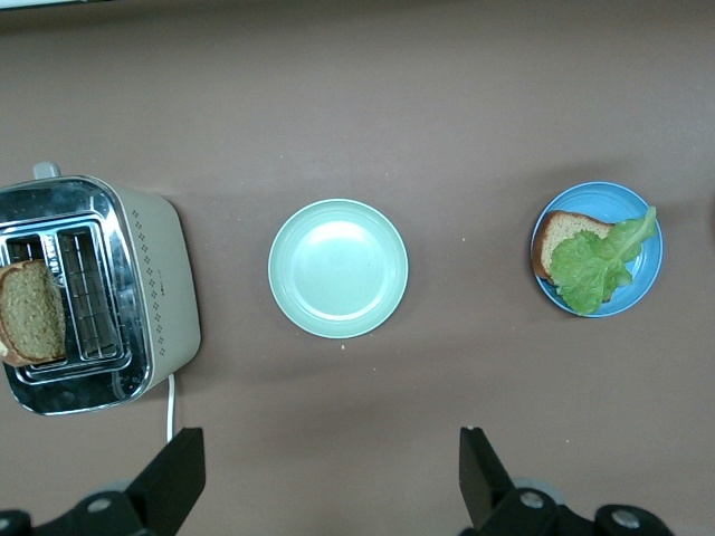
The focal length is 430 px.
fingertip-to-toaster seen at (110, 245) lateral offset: left 9.9in
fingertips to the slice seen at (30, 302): left 12.8in, then up 0.4in, then forward 10.6in
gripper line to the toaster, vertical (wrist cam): up 2.6in
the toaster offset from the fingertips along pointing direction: 11.3in
